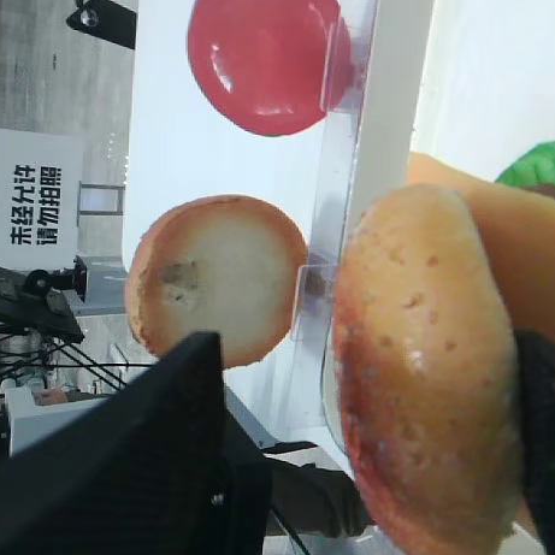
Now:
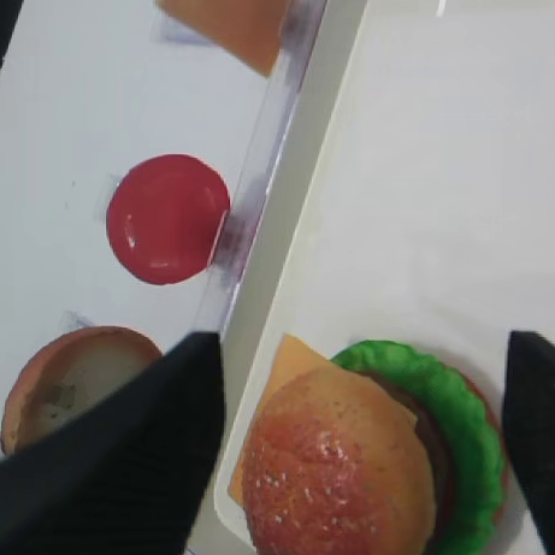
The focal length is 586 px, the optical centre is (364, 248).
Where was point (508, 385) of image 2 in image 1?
on the gripper
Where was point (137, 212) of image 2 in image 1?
[225, 39]
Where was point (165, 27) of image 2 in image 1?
out of view
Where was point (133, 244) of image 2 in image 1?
[229, 87]
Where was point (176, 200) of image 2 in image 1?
[271, 19]
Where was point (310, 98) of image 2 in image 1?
out of view
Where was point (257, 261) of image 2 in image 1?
[382, 83]
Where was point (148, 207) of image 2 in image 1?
[237, 32]
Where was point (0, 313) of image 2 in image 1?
hidden
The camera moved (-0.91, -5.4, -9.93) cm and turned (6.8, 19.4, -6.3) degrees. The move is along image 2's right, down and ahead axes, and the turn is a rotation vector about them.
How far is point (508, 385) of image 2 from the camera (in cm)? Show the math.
Match in image 1: it moves with the camera, so can't triangulate
Depth ≈ 11.8 cm
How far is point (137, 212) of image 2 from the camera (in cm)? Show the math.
Match in image 1: (225, 39)
Lens distortion: small
Corrected for the turn = (225, 39) rotated by (-6.8, -19.4, 6.3) degrees = (23, 64)
Parallax in y = 64 - 212 = -148 px
Pixels from centre = 64 - 248 = -184 px
Depth = (focal length × move down - pixels from centre × move ahead) / parallax = (586 × (-5.4) - (-184) × (-9.93)) / (-148) = (-3164.4 - 1827.12) / (-148) = -4991.52 / (-148) = 33.7 cm
